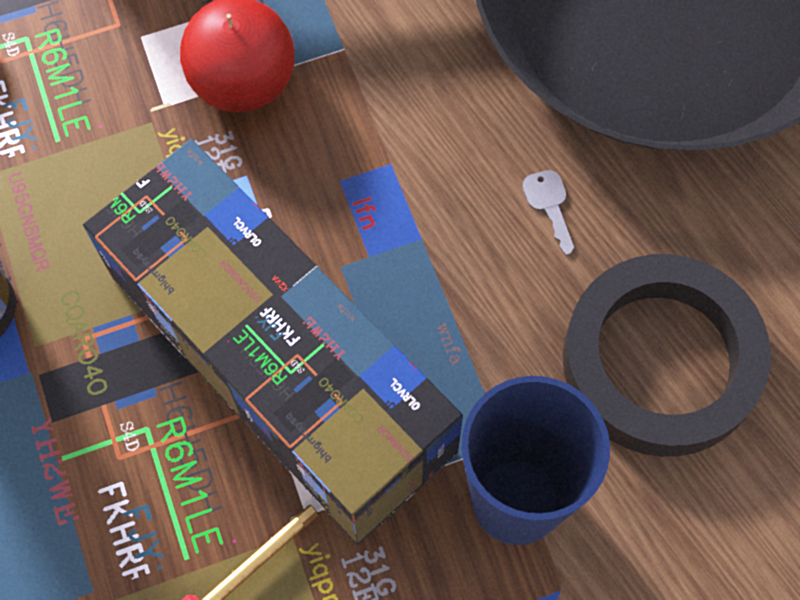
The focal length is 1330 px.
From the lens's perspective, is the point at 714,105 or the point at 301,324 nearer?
the point at 301,324

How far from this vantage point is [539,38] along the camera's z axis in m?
0.812

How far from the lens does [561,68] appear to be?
0.804 metres

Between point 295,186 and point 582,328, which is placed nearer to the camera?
point 582,328

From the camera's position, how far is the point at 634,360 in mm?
741

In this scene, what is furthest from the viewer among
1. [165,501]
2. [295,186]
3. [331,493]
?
[295,186]

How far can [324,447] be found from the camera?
0.645m

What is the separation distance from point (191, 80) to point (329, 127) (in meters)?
0.087

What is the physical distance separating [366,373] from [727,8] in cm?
34.6

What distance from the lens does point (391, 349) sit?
0.663 m

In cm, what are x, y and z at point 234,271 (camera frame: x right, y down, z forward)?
(-8.5, -1.5, 67.9)

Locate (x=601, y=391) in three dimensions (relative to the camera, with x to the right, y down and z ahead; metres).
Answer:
(0.108, 0.049, 0.710)

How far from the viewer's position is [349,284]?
29.85 inches

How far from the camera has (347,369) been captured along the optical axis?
0.660 m

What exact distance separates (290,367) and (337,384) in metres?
0.025

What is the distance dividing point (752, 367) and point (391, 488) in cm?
21.0

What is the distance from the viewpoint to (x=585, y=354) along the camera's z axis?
71.7 centimetres

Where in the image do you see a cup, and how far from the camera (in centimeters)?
[532, 456], 70.5 centimeters
